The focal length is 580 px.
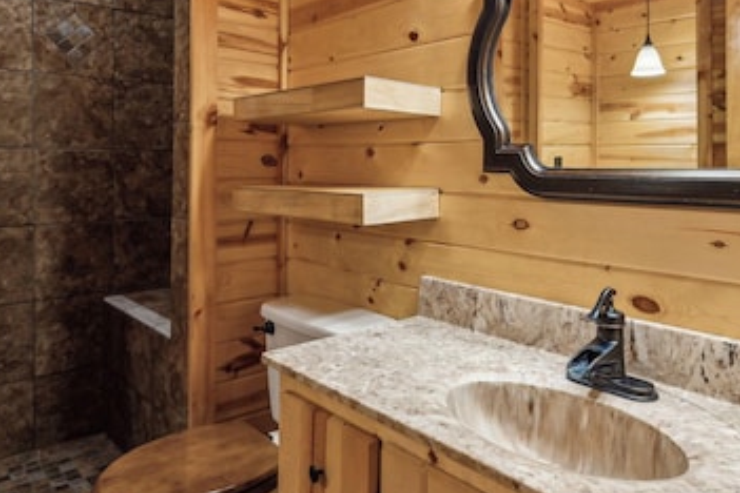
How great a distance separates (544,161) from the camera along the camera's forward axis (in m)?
1.31

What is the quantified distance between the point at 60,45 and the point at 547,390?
2469 mm

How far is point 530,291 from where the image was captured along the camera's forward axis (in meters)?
1.36

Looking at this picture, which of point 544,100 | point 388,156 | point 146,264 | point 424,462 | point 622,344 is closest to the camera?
point 424,462

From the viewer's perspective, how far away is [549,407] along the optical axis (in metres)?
1.13

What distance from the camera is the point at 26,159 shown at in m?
2.47

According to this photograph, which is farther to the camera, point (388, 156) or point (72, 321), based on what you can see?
point (72, 321)

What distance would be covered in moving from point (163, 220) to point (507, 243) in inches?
80.0

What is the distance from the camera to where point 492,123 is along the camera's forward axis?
4.54 feet

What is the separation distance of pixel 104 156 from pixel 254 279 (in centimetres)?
116

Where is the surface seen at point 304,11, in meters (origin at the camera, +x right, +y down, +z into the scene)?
(-0.23, -0.83, 1.96)

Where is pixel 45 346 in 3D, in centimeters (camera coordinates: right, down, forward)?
(-140, 42, 260)

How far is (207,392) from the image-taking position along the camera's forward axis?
6.50ft

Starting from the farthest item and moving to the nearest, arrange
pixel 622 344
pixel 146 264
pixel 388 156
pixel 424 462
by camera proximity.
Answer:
pixel 146 264 → pixel 388 156 → pixel 622 344 → pixel 424 462

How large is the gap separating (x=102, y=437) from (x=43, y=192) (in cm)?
114

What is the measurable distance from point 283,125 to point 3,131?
4.19 ft

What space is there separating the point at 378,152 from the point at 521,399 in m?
0.86

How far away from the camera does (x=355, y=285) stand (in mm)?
1839

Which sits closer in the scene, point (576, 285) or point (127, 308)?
point (576, 285)

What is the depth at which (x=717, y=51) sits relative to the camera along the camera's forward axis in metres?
1.01

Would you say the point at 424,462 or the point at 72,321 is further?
the point at 72,321

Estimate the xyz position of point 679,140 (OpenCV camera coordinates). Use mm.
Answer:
(594, -207, 1087)

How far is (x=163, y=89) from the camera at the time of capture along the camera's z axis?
281 centimetres
